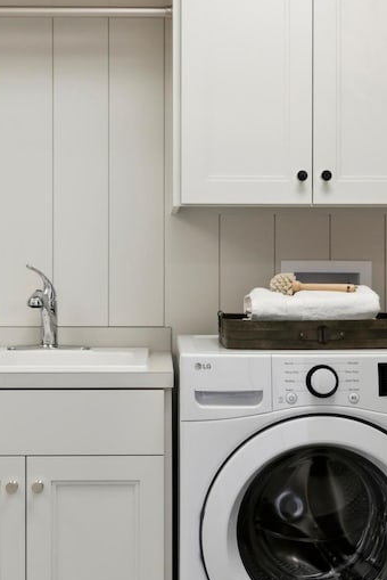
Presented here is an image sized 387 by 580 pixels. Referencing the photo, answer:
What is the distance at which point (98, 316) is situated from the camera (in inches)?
115

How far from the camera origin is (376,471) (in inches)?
87.6

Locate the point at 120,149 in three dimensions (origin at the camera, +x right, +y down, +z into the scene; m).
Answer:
(-0.24, -0.46, 2.90)

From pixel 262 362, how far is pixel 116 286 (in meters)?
0.86

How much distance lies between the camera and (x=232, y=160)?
2496 millimetres

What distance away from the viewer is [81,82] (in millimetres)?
2889

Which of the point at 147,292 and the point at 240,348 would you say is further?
the point at 147,292

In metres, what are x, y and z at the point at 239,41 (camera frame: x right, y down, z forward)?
(0.13, -0.69, 2.48)

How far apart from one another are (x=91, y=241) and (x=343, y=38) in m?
1.02

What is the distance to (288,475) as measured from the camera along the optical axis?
223 centimetres

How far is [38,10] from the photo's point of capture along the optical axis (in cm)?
273

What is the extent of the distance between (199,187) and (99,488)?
865mm

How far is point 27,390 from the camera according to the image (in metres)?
2.34

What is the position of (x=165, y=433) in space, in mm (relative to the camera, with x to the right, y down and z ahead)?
(-74, 383, 2375)

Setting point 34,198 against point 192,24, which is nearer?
point 192,24

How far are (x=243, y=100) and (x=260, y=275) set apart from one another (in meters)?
0.65

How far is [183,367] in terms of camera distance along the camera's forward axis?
2202mm

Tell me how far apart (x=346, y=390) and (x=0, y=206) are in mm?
1335

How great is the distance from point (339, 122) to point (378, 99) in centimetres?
13

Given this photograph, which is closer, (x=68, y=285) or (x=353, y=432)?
(x=353, y=432)

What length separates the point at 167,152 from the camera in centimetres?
291
